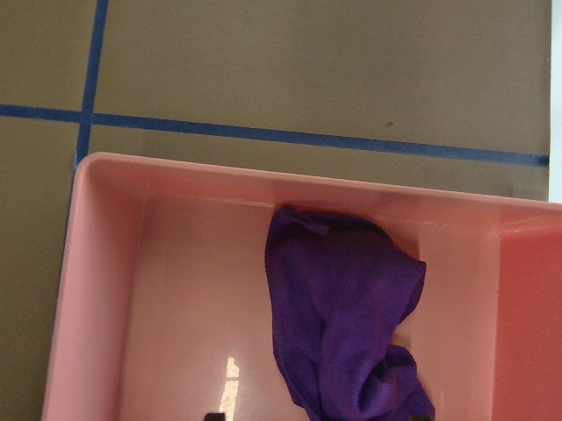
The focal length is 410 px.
Prompt: Roughly how much farther back than point column 365, row 310 is point column 403, row 47?
Response: 7.3 cm

Prompt: Roughly how much farther back than point column 396, row 276 is point column 473, row 85?
Response: 6.7 cm

Prompt: Distance from point column 473, row 85 to point column 403, row 47?
Response: 7.1 cm

Prompt: camera to point column 211, row 261 distance pls
Response: 33.9 cm

Prompt: Estimate the camera's range to point column 364, row 101.
Response: 35.7 cm

Prompt: If I'm looking through this camera, how far away is point column 377, row 223?
Response: 34.5 cm

